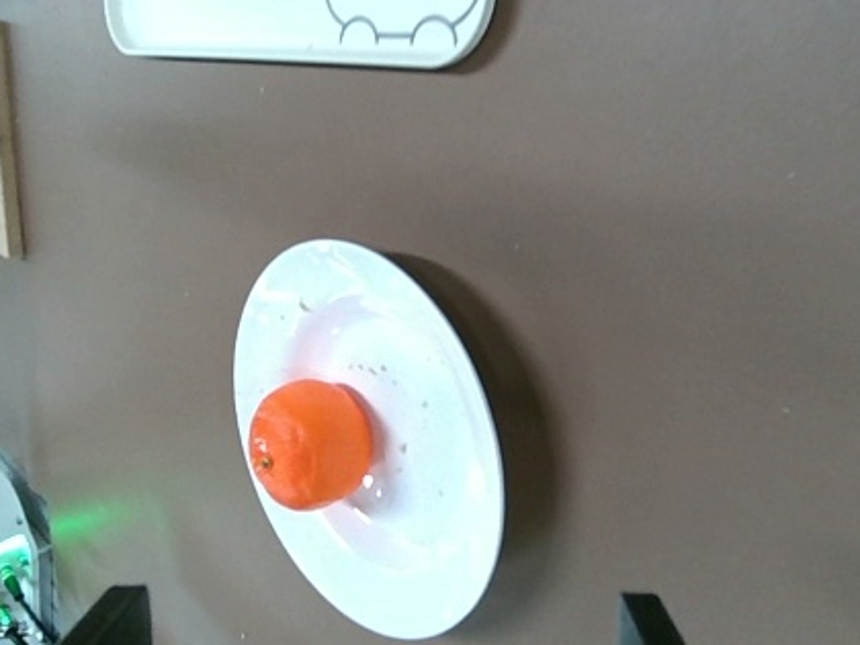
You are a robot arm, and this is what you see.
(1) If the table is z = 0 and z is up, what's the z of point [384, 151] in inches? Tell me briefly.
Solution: Its height is 0.0 inches.
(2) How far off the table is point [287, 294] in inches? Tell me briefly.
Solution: Its height is 1.1 inches.
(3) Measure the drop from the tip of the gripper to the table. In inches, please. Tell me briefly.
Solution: The drop is 7.7 inches.
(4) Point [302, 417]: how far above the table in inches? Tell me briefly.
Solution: It's 1.8 inches up.
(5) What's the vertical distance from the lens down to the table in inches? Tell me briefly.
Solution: It's 11.5 inches up.
